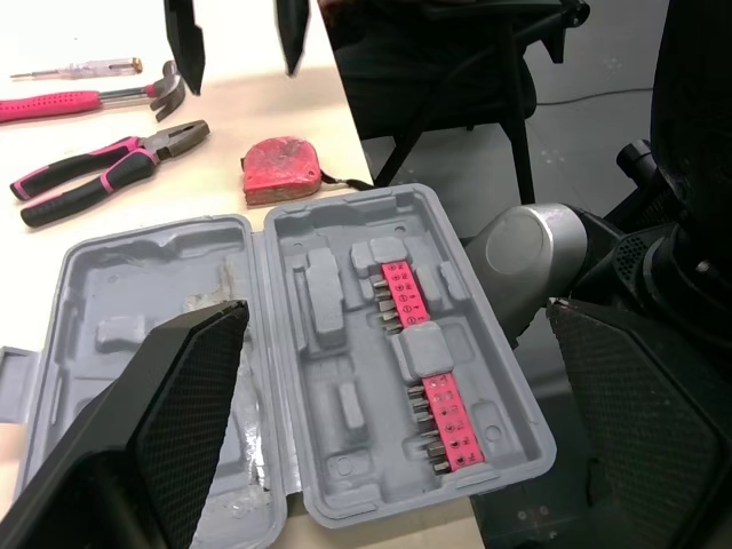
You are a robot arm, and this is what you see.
Operator: Judging from the image, how far is point (x=167, y=418) from point (x=637, y=257)?
A) 31.7 cm
B) 17.8 cm
Robot: A) 31.7 cm
Operator: Give me the range from the camera to point (x=509, y=102).
A) 142.7 cm
B) 235.9 cm
C) 86.3 cm
D) 52.2 cm
Robot: C) 86.3 cm
Operator: Estimate the distance between the camera and point (x=167, y=418).
A) 6.3 cm
B) 19.6 cm
C) 11.1 cm
Robot: A) 6.3 cm
